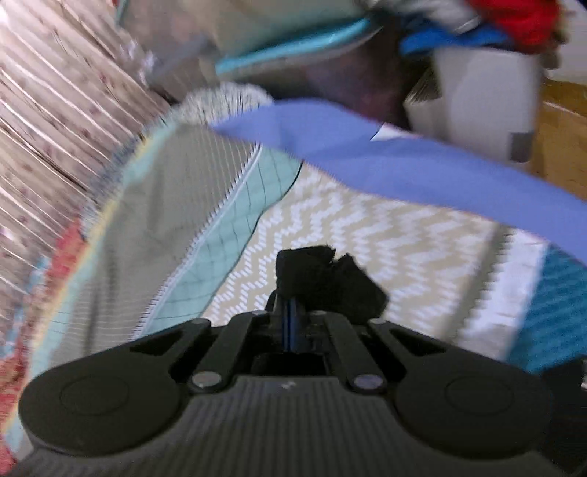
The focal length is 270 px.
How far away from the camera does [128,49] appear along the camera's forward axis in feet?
2.54

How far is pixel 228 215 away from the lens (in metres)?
0.42

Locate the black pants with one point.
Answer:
(326,282)

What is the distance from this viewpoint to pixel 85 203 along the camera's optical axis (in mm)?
662

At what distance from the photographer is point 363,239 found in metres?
0.28

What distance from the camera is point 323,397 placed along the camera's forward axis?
52mm

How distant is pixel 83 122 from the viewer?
0.82m

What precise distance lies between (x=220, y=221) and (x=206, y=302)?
130 millimetres

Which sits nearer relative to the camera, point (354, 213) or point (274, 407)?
point (274, 407)

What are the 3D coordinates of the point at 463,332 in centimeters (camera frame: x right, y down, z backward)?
(14.0, 7.9, -17.8)

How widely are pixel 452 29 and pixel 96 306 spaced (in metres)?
0.71

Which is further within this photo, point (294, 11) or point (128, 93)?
point (128, 93)

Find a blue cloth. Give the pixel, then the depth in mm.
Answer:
(404, 164), 297 mm

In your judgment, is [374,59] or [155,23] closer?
[374,59]

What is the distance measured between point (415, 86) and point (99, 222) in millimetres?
672

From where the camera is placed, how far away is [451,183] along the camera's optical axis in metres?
0.25

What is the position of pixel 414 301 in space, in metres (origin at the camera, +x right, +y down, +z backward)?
(0.109, 0.058, -0.214)

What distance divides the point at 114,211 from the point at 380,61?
0.56m

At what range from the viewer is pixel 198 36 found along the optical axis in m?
0.50
